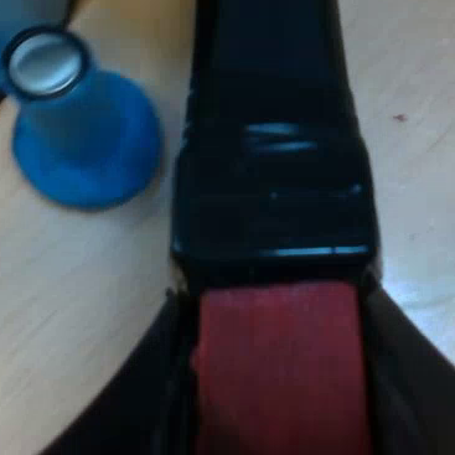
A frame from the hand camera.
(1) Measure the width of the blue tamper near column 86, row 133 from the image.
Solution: The real-world width of the blue tamper near column 86, row 133 is close to 4.6 centimetres.
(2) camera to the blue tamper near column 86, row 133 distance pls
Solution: From the lens, the blue tamper near column 86, row 133 is about 22.6 centimetres away.
